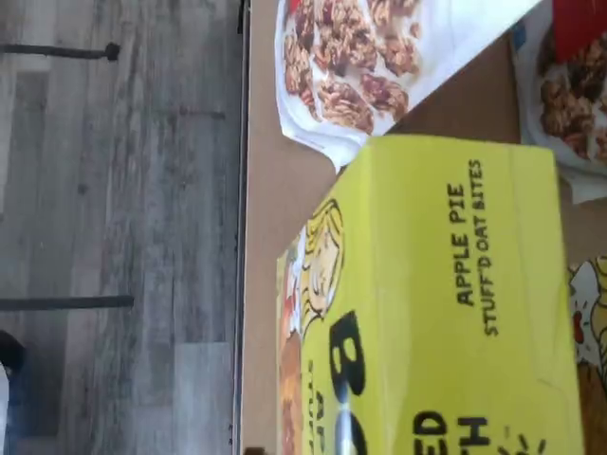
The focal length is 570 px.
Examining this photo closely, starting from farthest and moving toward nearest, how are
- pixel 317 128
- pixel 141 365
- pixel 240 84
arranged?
pixel 240 84, pixel 141 365, pixel 317 128

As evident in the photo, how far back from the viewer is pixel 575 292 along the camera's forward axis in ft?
0.755

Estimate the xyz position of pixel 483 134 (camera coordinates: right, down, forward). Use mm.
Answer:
(94, -57, 314)

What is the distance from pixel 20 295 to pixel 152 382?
0.851 ft

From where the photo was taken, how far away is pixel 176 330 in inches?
37.90

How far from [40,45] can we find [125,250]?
0.424 meters

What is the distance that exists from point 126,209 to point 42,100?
256 millimetres

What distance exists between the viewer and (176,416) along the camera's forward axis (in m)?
0.928

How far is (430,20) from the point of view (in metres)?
0.178

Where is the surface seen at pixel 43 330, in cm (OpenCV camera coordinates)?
(-43.5, 15.0, 93.4)

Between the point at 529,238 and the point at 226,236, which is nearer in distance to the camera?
the point at 529,238

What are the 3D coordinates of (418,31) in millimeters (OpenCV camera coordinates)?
(34, -66, 184)

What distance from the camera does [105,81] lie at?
3.465 ft

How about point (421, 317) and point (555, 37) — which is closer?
point (421, 317)

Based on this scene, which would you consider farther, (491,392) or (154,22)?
(154,22)

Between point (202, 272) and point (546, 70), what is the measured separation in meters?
0.783

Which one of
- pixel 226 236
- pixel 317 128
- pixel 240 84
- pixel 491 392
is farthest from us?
pixel 240 84

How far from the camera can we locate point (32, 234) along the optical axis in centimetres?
97.0

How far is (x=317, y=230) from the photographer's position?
0.606ft

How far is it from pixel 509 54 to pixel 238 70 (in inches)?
33.13

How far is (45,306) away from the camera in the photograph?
0.944 m

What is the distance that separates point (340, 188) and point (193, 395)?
85.2 centimetres

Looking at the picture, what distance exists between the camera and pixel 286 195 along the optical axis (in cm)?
28.8
